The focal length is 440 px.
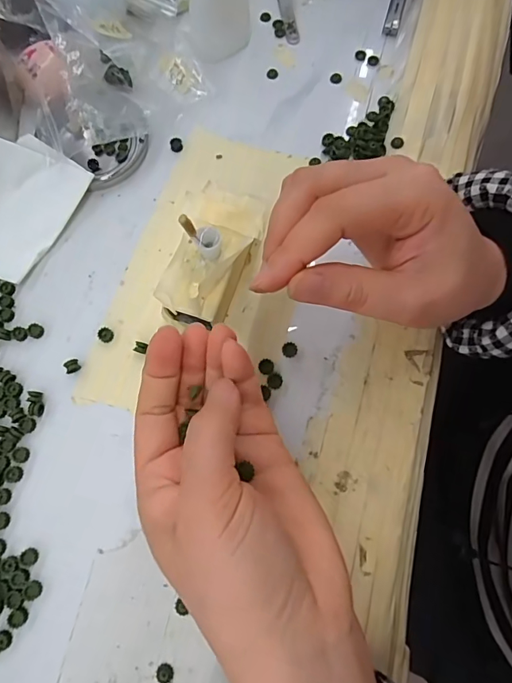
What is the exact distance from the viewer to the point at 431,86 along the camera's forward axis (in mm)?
307

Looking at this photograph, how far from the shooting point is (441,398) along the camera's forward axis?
0.43m

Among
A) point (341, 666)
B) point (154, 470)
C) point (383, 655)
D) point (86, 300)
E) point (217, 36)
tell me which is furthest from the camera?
point (217, 36)

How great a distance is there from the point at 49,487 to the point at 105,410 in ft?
0.17

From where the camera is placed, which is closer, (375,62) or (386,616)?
(386,616)

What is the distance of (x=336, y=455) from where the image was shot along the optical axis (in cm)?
25.0

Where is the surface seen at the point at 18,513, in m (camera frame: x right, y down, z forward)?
(-0.131, 0.094, 0.241)

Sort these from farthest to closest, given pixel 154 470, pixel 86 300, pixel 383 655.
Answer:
pixel 86 300 > pixel 383 655 > pixel 154 470

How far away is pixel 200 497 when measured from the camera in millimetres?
156

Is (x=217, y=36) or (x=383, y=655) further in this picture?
(x=217, y=36)

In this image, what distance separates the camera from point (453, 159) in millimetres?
298

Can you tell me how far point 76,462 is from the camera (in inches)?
9.83

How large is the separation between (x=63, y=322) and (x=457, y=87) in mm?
307

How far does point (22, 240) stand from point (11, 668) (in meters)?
0.24

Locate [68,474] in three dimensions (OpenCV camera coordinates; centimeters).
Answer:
(-10.7, 7.5, 24.8)

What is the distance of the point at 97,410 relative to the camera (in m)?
0.26

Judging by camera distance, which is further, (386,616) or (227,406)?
(386,616)

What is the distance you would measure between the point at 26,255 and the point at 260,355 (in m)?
0.16

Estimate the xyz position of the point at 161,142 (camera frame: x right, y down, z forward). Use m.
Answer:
(-0.068, -0.141, 0.301)

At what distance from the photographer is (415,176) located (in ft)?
0.59

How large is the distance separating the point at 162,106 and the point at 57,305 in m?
0.16

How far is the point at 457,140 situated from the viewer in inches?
11.88

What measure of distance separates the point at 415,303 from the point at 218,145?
0.19m
